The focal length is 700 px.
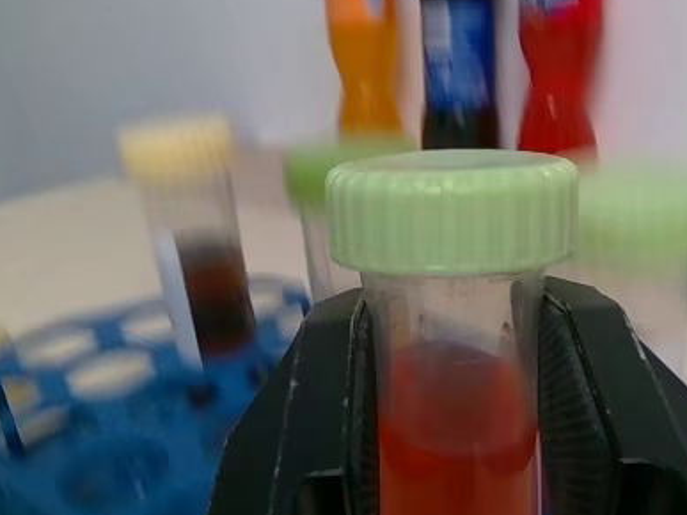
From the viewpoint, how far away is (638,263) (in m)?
0.113

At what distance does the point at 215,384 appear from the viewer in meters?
0.223

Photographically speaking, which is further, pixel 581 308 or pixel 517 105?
pixel 517 105

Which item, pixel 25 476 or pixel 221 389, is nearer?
pixel 25 476

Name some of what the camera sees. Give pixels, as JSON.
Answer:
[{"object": "red tube", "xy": [453, 407]}]

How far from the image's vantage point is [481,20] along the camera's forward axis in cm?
55.4

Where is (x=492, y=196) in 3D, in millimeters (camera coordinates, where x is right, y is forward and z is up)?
(17, 80, 7)

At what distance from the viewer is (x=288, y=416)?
7.3cm

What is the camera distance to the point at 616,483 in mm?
63

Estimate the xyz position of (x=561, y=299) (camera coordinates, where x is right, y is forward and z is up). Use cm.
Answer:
(3.1, 9.7, -0.6)

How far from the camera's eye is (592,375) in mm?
75

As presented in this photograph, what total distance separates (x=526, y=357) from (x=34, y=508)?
0.449 ft

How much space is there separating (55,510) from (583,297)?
0.134m

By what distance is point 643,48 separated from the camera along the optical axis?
20.29 inches

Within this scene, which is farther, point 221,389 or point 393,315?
point 221,389

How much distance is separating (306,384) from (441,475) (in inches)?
1.15

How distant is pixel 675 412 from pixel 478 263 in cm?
2.7

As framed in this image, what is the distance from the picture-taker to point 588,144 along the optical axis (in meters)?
0.541
